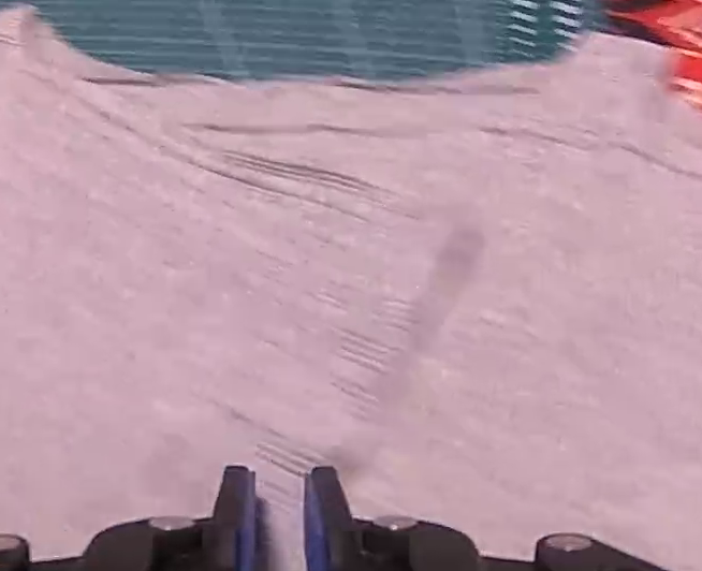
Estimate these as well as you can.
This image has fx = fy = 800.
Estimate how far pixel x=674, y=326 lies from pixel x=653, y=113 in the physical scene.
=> 8.3 cm
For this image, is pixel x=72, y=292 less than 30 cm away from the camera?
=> Yes
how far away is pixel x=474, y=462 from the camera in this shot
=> 17.2 cm
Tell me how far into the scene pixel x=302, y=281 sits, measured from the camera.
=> 20.1 cm
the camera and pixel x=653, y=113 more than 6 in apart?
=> Yes
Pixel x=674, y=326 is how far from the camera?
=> 19.4 cm
